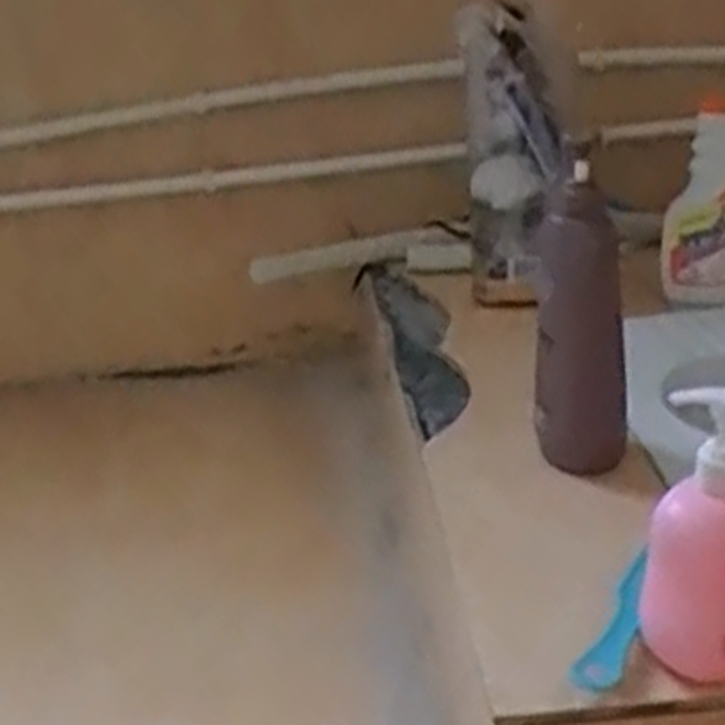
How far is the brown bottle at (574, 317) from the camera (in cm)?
101.3
